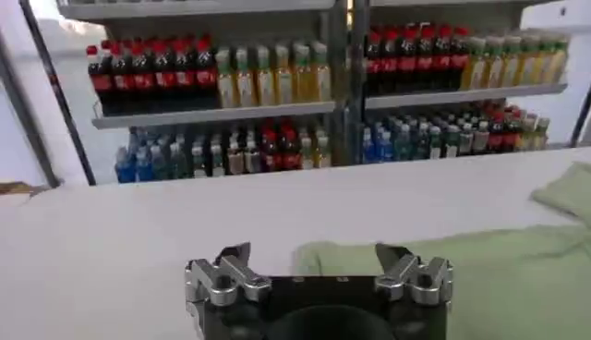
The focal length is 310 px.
Q: distance from camera to the surface at (4, 102)? [inches] Answer in JSON.
A: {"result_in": 61.7}
Q: I need to know: is the surface at (303, 76) over 30 inches from the camera? Answer in JSON.
A: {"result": true}
Q: What's the z-distance of the surface at (268, 103) from the camera? [inches] Answer in JSON.
A: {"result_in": 45.7}
Q: how far apart the surface at (432, 117) and the surface at (4, 102)
[inches] Answer in JSON.
A: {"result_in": 84.9}
Q: In this image, which is closer: the surface at (62, 291) or the surface at (373, 115)? Answer in JSON.
A: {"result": "surface at (62, 291)"}
Q: Now find how far the surface at (268, 103) is from the surface at (303, 76). [inches] Answer in JSON.
A: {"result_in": 6.5}
